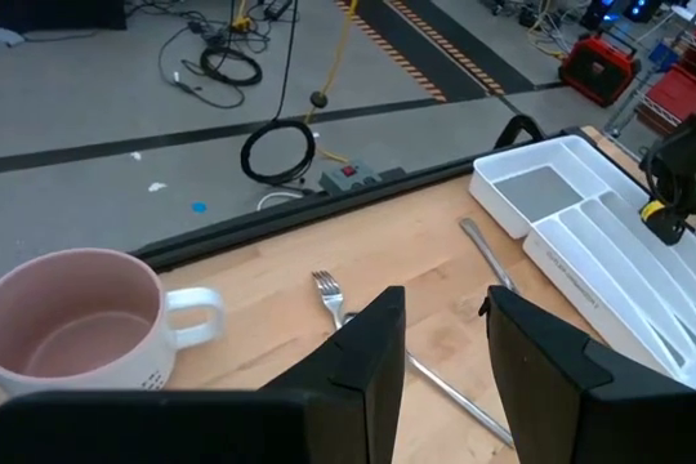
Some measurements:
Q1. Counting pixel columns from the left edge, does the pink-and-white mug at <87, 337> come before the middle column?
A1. yes

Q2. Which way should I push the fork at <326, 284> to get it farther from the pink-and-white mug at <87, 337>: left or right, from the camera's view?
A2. right

